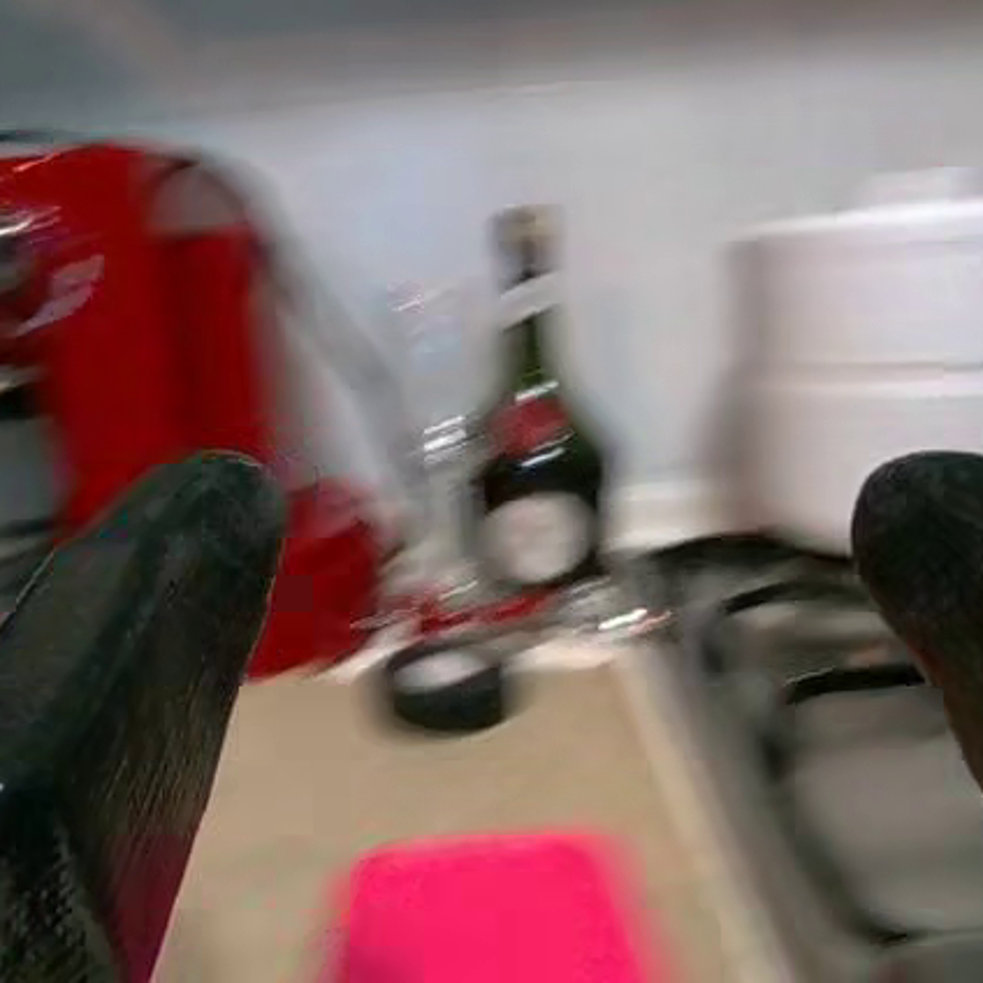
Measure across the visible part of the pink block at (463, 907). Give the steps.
Physical span ≈ 6.3 cm
Edge pixels: (339, 907), (641, 907)
Span in the image = 641 - 339 = 302 px
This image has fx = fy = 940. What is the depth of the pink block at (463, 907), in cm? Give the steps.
Distance from the camera = focal length · physical span / span in the image = 940 · 6.3 / 302 = 19.6 cm
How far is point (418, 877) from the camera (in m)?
0.205
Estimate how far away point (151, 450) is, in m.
0.470
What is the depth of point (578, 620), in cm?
51.4
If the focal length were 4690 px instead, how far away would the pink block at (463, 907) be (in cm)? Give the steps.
Distance from the camera = focal length · physical span / span in the image = 4690 · 6.3 / 302 = 97.8 cm
